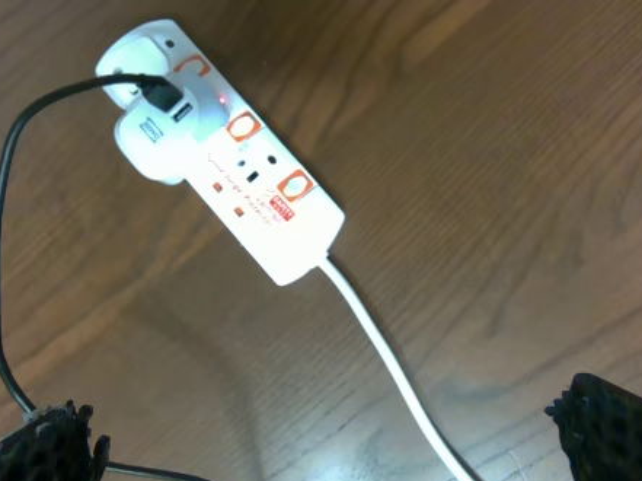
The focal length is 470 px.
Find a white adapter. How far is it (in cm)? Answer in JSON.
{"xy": [204, 143], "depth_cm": 29.8}
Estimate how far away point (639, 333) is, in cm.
31.8
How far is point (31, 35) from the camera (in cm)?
35.9
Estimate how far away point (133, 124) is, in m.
0.290
